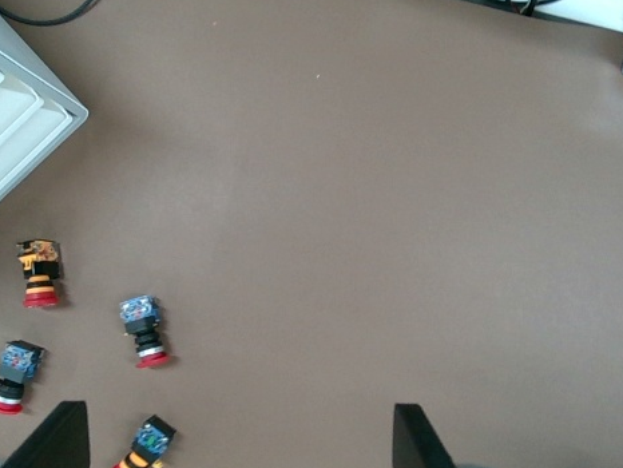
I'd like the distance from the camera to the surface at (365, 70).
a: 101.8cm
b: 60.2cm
b
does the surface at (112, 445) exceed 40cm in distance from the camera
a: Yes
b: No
a
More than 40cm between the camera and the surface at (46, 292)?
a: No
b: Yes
b
